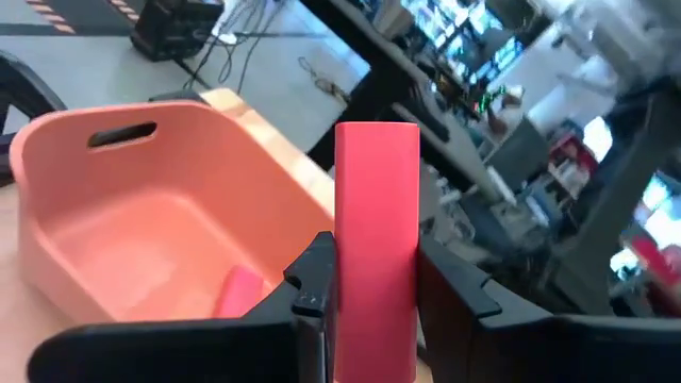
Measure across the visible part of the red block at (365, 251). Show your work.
True size ~ 2.2 cm
Edges: (336, 251), (416, 252)
Size in pixels = sqrt((416 - 336)**2 + (252 - 251)**2) = 80 px
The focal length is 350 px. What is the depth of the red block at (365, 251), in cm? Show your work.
Depth = focal length * true size / size in pixels = 350 * 2.2 / 80 = 9.6 cm
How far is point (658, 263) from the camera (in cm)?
295.4
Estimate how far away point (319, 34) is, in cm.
405.1
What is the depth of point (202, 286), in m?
0.233
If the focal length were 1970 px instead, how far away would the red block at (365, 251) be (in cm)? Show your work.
Depth = focal length * true size / size in pixels = 1970 * 2.2 / 80 = 54.2 cm
